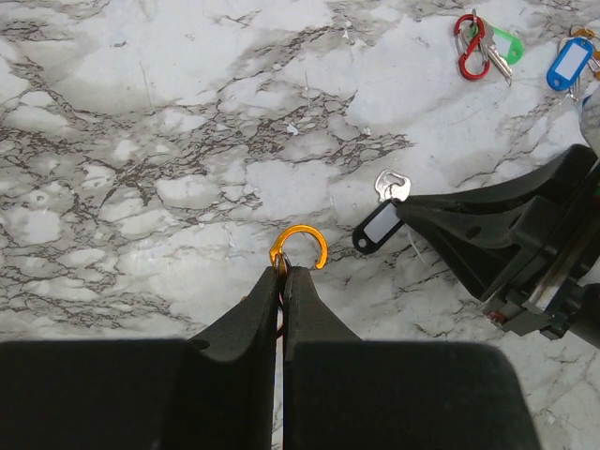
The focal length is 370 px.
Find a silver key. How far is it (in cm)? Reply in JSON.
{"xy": [392, 184], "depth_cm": 26.9}
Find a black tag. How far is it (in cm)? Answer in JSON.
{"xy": [379, 225], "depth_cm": 26.1}
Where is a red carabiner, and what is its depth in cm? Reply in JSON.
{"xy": [472, 46], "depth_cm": 28.3}
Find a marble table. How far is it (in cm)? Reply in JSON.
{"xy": [141, 141], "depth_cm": 23.9}
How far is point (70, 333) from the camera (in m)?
0.222
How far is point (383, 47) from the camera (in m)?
0.278
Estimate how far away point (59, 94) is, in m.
0.233
